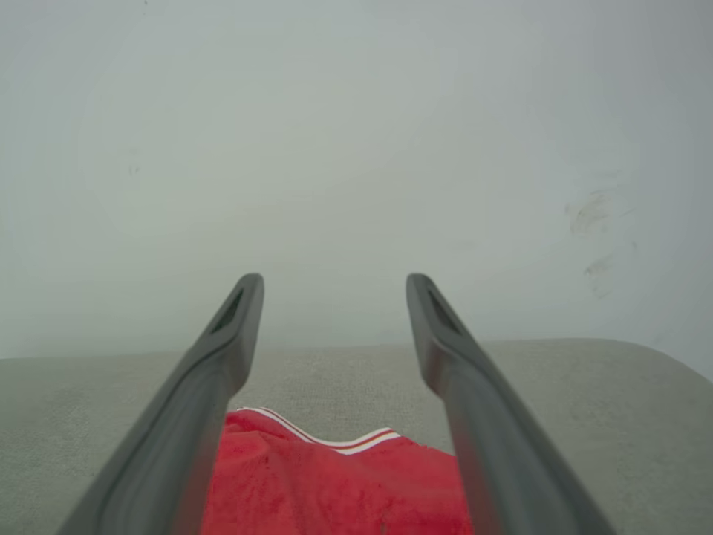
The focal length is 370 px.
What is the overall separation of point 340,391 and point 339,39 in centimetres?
47.5

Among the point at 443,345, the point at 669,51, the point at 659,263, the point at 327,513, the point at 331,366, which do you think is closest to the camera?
the point at 443,345

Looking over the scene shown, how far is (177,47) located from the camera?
522 millimetres

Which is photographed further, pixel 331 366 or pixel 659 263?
pixel 659 263

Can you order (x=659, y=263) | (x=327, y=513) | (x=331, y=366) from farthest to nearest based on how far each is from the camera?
(x=659, y=263) → (x=331, y=366) → (x=327, y=513)

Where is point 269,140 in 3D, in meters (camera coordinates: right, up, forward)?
(-0.137, 0.200, 0.559)

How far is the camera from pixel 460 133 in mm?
546

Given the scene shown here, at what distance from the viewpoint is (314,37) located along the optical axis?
1.677 feet

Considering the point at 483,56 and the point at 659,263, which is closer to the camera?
the point at 483,56

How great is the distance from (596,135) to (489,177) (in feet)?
0.516

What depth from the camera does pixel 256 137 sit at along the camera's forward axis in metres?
0.559

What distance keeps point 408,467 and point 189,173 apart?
0.540m

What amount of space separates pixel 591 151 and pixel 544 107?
0.318ft

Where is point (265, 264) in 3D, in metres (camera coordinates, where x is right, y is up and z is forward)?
(-0.161, 0.005, 0.628)

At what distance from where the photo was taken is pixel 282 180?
579 mm

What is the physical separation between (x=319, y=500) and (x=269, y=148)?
1.608 feet

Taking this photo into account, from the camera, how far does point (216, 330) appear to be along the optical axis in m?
0.085

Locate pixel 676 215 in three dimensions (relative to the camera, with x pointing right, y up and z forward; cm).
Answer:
(49.0, 8.0, 57.2)

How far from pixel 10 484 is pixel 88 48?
23.78 inches

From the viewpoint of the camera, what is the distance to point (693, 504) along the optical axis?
242 millimetres

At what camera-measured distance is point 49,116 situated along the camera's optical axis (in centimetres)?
55.9

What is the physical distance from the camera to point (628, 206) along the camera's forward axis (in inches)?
22.45

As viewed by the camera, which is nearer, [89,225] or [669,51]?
[669,51]
